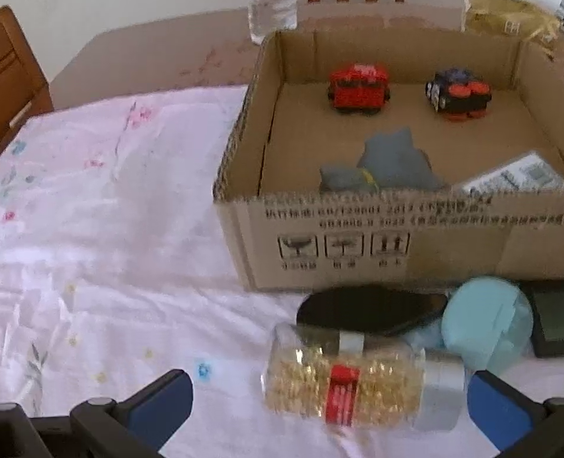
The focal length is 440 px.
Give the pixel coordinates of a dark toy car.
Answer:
(459, 94)

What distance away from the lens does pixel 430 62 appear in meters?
0.386

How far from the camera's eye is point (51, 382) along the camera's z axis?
23.0cm

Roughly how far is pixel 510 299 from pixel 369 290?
0.081 metres

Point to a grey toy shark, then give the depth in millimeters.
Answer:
[382, 164], 252 millimeters

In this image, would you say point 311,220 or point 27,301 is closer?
point 311,220

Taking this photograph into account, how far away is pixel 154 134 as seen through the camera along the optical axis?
0.393m

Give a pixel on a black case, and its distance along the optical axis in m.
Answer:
(364, 311), 0.236 m

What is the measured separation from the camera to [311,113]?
0.373m

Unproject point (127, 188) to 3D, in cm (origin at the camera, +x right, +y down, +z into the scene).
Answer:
(-12.6, -3.5, 34.2)

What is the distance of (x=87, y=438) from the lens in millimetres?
78

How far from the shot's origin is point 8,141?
0.444m

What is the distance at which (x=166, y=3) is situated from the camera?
122.8 centimetres

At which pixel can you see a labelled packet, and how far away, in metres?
(517,176), 0.274 metres

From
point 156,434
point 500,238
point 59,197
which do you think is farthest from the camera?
point 59,197

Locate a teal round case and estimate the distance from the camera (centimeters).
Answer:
[488,329], 20.6 centimeters

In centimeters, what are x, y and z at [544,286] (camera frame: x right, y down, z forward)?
(16.1, 3.3, 23.4)

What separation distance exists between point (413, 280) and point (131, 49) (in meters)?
0.538

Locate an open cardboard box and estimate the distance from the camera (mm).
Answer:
(429, 241), 219 mm

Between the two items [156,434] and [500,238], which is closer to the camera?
[156,434]

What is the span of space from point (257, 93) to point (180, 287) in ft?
0.478

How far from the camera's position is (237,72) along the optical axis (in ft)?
1.561

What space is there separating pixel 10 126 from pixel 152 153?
1.063ft
